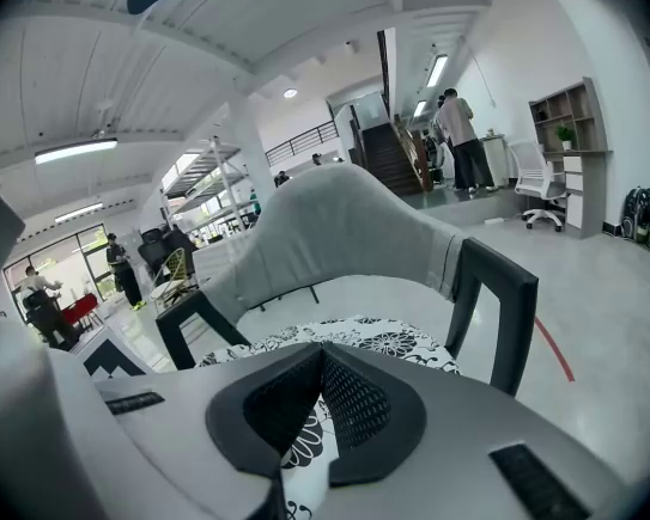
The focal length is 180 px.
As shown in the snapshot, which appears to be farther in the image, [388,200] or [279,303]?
[279,303]

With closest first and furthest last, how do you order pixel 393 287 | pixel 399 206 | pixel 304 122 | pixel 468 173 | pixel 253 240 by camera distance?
1. pixel 399 206
2. pixel 253 240
3. pixel 393 287
4. pixel 468 173
5. pixel 304 122

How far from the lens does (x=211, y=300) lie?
1.072ft

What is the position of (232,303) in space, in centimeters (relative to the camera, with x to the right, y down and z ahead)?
(-19.7, 9.3, 35.9)

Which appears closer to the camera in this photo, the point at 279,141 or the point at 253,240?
the point at 253,240

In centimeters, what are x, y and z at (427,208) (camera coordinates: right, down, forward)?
(118.7, -58.7, 187.2)

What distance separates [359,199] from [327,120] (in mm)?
7285

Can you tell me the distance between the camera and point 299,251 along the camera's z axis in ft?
1.358

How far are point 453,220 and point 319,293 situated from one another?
1.693 metres

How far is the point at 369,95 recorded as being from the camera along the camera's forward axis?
5337 millimetres

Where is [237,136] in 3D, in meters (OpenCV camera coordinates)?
(-1.194, -1.669, 2.021)

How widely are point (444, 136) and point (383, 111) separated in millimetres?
5122

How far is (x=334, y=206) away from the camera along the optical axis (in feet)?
1.216

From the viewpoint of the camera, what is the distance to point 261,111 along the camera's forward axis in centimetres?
554.9

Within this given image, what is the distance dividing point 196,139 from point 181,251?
242.2 centimetres

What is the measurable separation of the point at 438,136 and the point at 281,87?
5.551 m

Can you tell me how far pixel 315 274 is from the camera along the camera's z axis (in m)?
0.419

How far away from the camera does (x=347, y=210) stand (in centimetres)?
35.6

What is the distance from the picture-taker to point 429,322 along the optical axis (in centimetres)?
82.2

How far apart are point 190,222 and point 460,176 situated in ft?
13.990

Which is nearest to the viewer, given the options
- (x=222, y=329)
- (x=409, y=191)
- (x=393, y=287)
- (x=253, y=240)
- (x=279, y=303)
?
(x=222, y=329)

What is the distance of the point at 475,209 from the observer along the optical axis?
1616 mm

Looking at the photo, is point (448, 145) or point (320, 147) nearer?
point (448, 145)
